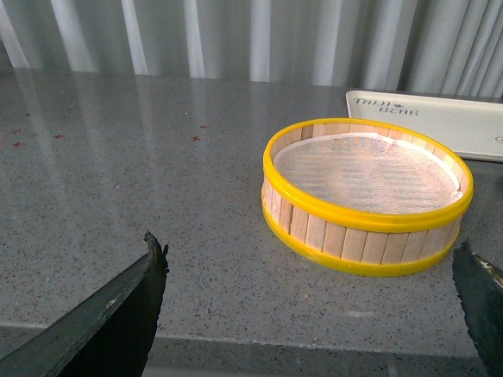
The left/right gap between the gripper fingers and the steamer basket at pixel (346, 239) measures five centimetres right.
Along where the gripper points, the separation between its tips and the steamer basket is sixteen centimetres.
